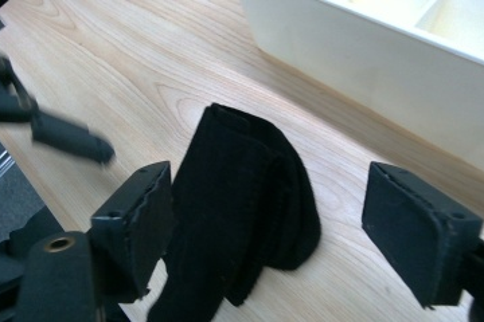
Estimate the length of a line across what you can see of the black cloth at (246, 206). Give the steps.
Physical size ≈ 11.1 cm
Opposite edges: (229, 299), (263, 120)
Apparent size = √((263 − 229)² + (299 − 120)²) = 182 px
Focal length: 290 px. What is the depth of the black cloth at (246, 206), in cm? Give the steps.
Distance = focal length × physical size ÷ apparent size = 290 × 11.1 ÷ 182 = 17.7 cm
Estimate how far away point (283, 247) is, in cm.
16.3
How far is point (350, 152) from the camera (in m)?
0.180
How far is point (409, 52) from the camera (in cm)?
12.2
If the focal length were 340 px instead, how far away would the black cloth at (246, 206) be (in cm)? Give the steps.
Distance = focal length × physical size ÷ apparent size = 340 × 11.1 ÷ 182 = 20.7 cm
